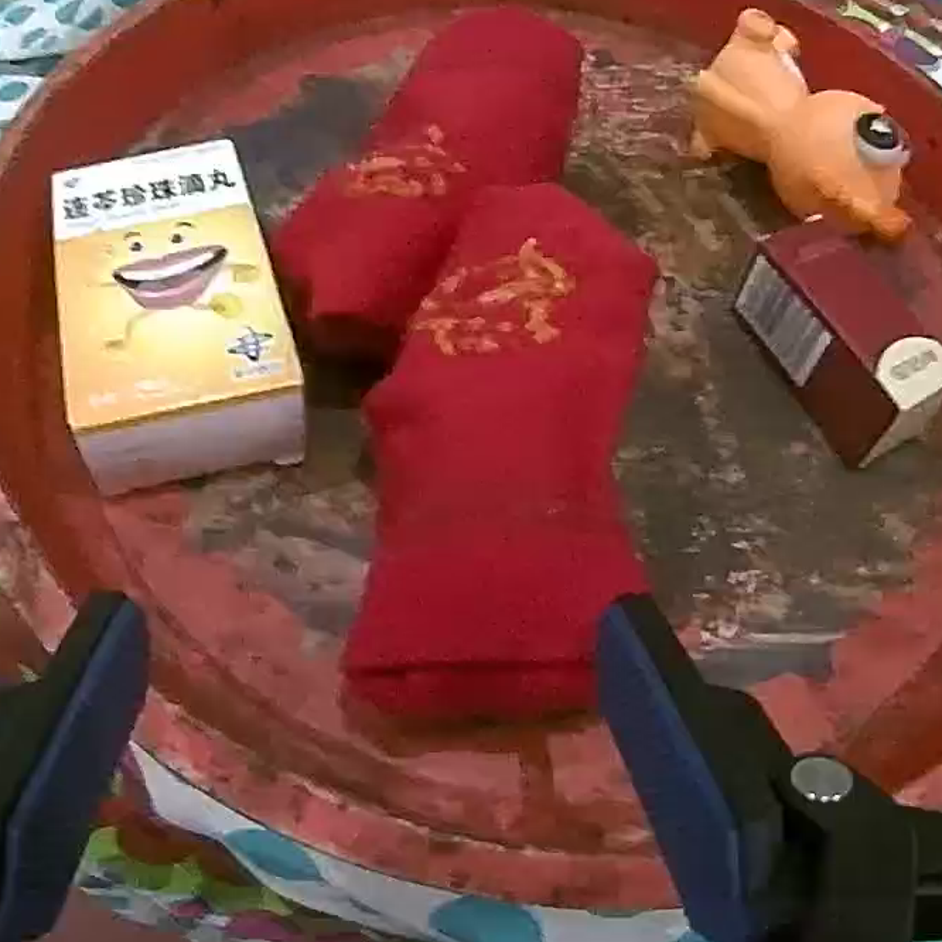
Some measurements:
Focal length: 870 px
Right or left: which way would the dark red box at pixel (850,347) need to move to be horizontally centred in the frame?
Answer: left
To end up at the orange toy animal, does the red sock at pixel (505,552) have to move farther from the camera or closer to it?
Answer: farther
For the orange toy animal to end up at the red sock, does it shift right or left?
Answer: left
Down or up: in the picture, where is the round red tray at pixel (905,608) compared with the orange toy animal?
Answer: down
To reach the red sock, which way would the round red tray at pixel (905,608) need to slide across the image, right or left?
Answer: left
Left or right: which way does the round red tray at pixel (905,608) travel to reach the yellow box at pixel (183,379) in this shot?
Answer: left
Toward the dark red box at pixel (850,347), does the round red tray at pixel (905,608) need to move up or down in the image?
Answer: up
